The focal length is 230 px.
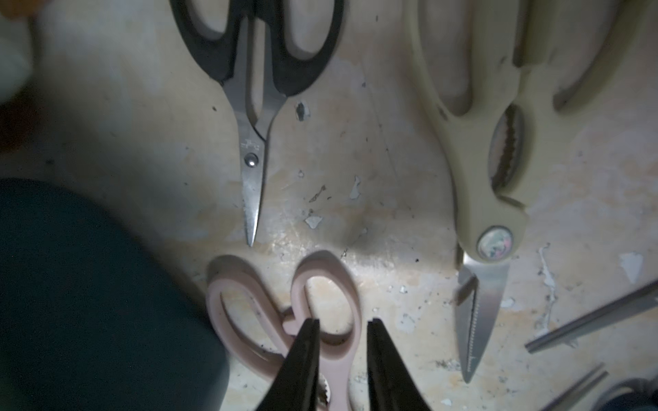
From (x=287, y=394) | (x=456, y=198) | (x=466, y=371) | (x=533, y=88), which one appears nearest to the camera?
(x=287, y=394)

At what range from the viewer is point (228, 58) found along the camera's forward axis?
0.09 metres

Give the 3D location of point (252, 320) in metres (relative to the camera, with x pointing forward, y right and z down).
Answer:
(0.128, -0.045, 0.061)

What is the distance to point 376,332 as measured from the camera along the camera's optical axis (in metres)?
0.08

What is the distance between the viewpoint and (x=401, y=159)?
4.01 inches

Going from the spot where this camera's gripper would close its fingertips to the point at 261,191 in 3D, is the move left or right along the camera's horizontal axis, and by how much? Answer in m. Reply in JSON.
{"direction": "left", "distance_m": 0.034}

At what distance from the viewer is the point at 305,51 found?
0.09 metres

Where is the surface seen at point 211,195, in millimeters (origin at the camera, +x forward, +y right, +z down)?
(106, -57, -3)

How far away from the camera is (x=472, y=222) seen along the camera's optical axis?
0.328ft

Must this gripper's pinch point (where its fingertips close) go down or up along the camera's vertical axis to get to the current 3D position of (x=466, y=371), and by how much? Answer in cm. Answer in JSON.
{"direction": "down", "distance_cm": 3.9}

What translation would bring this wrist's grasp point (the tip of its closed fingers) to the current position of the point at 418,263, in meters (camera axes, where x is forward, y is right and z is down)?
(0.022, 0.042, -0.022)

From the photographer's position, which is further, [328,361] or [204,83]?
[328,361]

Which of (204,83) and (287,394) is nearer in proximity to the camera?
(287,394)

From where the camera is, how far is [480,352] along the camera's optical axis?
12.6 cm

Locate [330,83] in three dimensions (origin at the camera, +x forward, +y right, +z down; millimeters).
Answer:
(93, -2, -44)

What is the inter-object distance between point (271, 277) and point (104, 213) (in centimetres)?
8.2

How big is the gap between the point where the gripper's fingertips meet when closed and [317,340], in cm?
0.8

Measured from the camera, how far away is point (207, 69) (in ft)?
0.29

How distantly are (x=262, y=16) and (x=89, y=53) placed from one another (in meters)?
0.07

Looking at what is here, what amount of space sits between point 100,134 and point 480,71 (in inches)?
6.14

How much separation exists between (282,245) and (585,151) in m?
0.14

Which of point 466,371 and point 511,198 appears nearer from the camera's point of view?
point 511,198

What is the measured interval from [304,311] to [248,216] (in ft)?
0.18

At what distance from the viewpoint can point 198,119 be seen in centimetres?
9.6

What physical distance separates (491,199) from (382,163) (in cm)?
4.7

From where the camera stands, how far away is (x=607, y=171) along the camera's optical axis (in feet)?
0.34

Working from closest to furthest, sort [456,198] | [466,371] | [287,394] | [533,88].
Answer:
1. [287,394]
2. [533,88]
3. [456,198]
4. [466,371]
